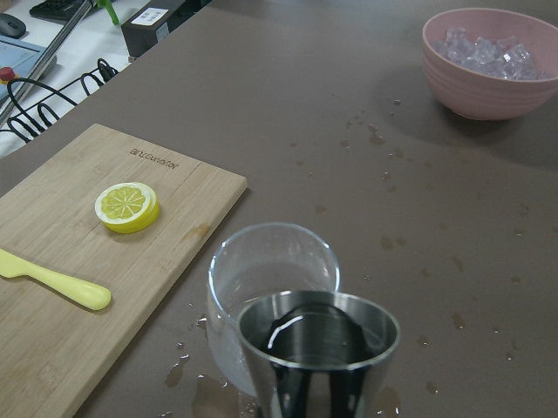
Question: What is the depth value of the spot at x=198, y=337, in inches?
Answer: It's 14.7in away.

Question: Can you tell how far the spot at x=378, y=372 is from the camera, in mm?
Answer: 130mm, roughly.

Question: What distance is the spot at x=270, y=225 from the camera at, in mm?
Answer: Roughly 209mm from the viewpoint.

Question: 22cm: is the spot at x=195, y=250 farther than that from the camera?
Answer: yep

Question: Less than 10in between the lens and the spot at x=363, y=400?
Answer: yep

